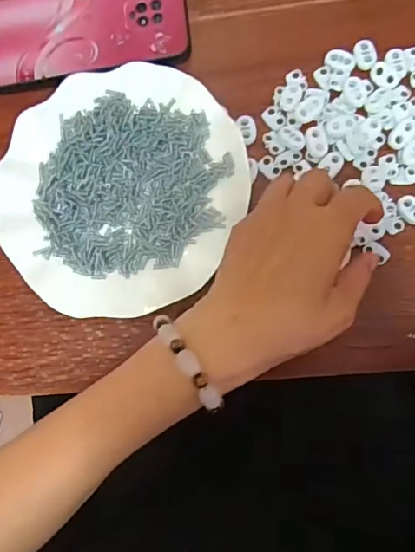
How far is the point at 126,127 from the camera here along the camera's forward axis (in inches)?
14.89

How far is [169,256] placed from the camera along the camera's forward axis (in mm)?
359

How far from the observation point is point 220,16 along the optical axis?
0.412 metres

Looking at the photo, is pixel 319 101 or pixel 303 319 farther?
pixel 319 101

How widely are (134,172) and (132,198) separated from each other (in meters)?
0.020

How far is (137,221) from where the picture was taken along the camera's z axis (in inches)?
14.59

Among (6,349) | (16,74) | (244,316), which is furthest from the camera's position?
(16,74)

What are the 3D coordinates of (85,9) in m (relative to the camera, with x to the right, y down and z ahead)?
(-0.097, -0.210, 0.411)

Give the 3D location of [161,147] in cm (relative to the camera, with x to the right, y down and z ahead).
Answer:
(-3.5, -9.5, 37.7)

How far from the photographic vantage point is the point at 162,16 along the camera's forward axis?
40.4 cm

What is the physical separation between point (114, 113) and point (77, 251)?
0.352 ft

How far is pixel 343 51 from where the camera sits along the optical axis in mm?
386

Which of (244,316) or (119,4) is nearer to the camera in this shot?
(244,316)

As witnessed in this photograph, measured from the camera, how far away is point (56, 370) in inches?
14.26

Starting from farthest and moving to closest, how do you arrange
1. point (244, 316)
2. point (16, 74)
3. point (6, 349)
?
point (16, 74), point (6, 349), point (244, 316)

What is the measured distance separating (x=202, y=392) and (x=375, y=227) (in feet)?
0.628

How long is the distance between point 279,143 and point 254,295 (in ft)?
0.557

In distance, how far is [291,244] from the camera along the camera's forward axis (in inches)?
10.11

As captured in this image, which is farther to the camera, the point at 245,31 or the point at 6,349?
the point at 245,31

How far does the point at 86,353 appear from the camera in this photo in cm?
36.5

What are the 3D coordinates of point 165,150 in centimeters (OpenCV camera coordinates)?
(-3.2, -9.3, 37.7)

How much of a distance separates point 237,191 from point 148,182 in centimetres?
6.8

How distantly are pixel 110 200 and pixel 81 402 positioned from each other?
167 millimetres
